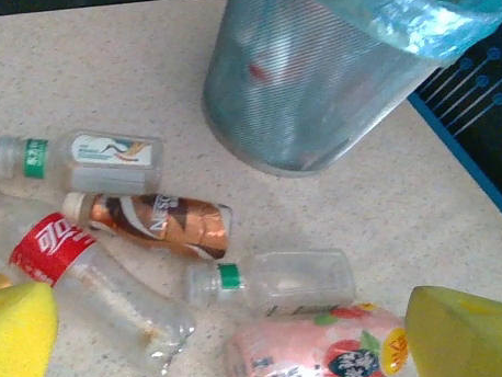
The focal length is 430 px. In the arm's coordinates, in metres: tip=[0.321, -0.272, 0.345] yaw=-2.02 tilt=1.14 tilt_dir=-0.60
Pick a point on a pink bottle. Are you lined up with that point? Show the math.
Pink bottle: pixel (311, 364)
Spot straight below the gripper: below the image
Offset right in the image ~ 0.165 m
Offset up in the image ~ 0.047 m
Image right, in the arm's axes = (cos(yaw), sin(yaw)) = (cos(-2.02), sin(-2.02)) = (-0.434, -0.901)
Image up, in the arm's axes = (-sin(yaw), cos(yaw)) = (0.901, -0.434)
Move = offset right * image right + offset up * image up = 0.165 * (-0.434, -0.901) + 0.047 * (0.901, -0.434) = (-0.029, -0.169) m
New position = tip + move = (0.321, -0.272) + (-0.029, -0.169) = (0.292, -0.441) m
Distance to move = sqrt((-0.029)**2 + (-0.169)**2) = 0.171 m
Lined up (within 0.02 m)? 0.171 >= 0.02, so no
